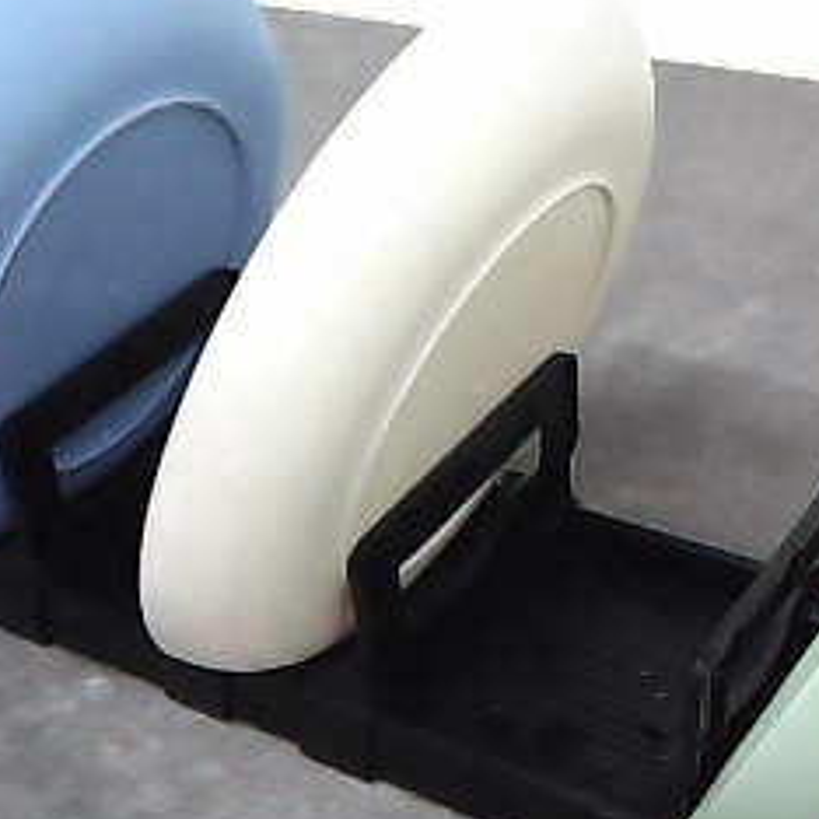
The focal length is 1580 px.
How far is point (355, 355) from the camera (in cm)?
33.0
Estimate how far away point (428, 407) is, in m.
0.37
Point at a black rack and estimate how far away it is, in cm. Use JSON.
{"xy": [621, 645], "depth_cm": 45.4}
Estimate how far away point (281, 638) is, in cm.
39.0
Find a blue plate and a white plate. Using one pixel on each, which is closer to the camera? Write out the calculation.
Blue plate: at (78, 120), depth ≈ 39.7 cm
White plate: at (442, 250), depth ≈ 33.3 cm
Compare the depths: 33.3 < 39.7
Closer to the camera: white plate
